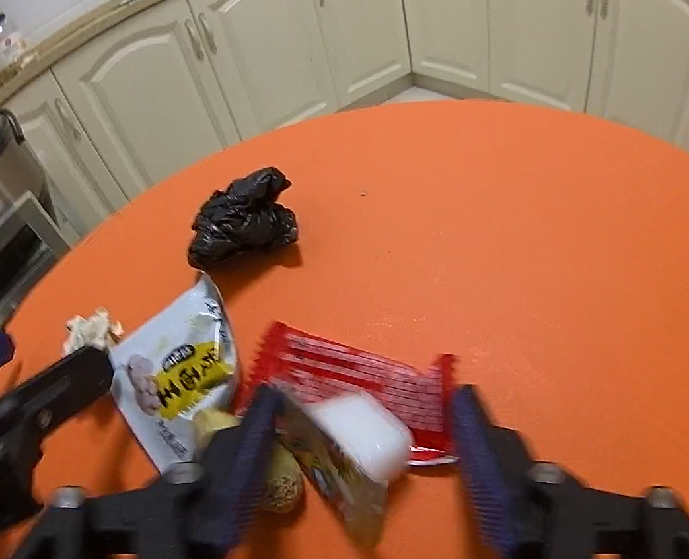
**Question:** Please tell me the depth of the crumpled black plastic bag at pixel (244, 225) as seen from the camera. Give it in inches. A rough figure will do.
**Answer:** Approximately 7 inches.

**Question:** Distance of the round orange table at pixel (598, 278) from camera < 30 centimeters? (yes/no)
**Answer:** yes

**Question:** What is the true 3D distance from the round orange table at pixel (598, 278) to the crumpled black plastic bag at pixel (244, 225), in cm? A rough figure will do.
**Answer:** ~15 centimeters

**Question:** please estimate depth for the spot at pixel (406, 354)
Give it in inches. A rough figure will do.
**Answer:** Looks like 5 inches.

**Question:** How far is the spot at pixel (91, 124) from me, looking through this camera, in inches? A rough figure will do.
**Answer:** Roughly 35 inches.

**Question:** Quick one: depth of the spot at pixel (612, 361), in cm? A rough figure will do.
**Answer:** About 12 centimeters.

